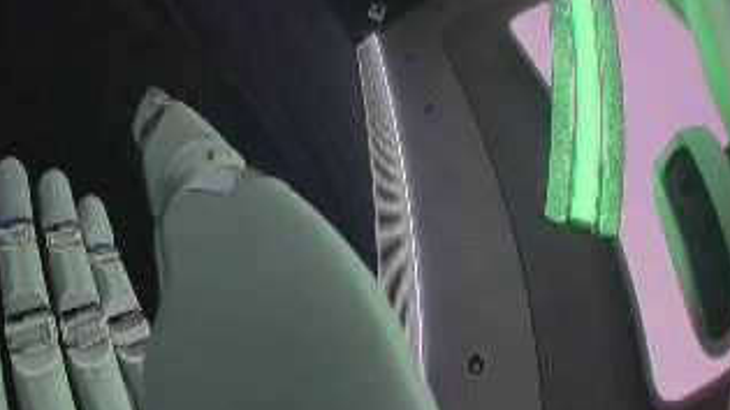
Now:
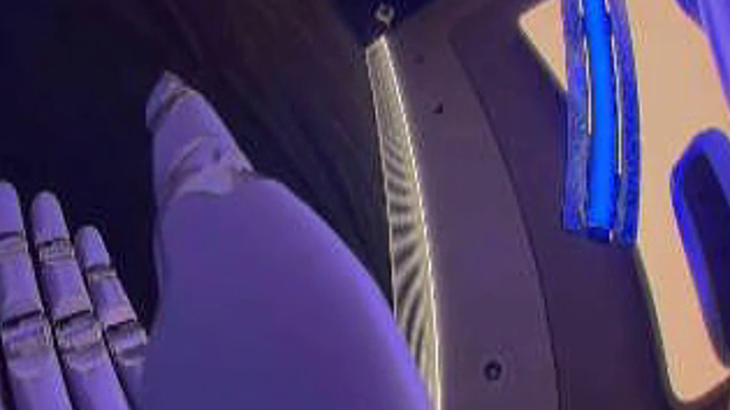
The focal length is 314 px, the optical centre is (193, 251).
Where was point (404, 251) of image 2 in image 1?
[390, 246]
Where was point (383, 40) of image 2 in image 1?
[374, 38]
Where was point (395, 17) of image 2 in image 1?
[386, 16]
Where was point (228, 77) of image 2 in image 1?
[218, 66]
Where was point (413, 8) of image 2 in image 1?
[405, 7]
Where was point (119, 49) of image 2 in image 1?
[111, 33]
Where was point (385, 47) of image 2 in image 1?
[376, 45]
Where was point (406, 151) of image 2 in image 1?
[395, 148]
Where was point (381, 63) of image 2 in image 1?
[371, 60]
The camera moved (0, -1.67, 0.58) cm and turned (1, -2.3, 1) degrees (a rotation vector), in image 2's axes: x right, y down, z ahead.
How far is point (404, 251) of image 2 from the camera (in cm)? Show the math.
Match in image 1: (390, 246)
Lens distortion: too large to triangulate
Depth: about 142.3 cm
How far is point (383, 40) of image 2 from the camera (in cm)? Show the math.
Match in image 1: (374, 38)
Lens distortion: too large to triangulate
Depth: about 223.3 cm
